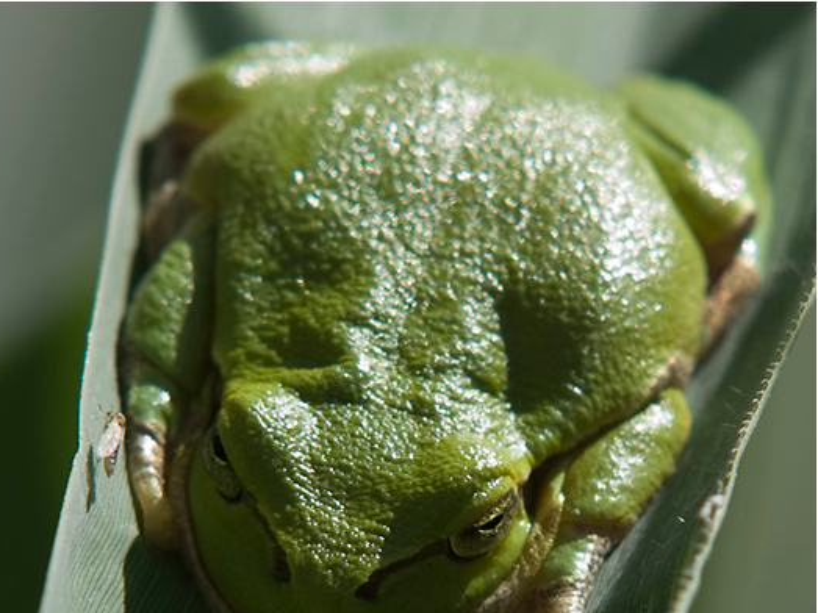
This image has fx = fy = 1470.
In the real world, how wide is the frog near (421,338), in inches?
1.3 in
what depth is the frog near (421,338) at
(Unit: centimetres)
7.4 cm
